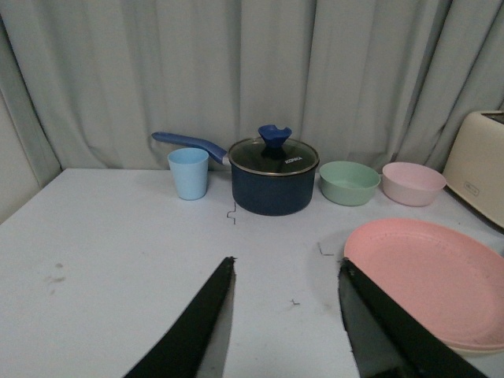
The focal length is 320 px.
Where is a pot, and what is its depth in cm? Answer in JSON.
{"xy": [276, 193], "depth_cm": 53.8}
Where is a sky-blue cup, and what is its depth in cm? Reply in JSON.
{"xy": [197, 175], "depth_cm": 58.5}
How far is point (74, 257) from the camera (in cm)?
47.4
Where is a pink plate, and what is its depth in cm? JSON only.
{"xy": [439, 273], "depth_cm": 44.3}
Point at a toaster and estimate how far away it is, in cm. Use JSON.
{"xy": [473, 172], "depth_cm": 59.6}
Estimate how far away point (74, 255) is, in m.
0.477
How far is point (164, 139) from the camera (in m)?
0.639
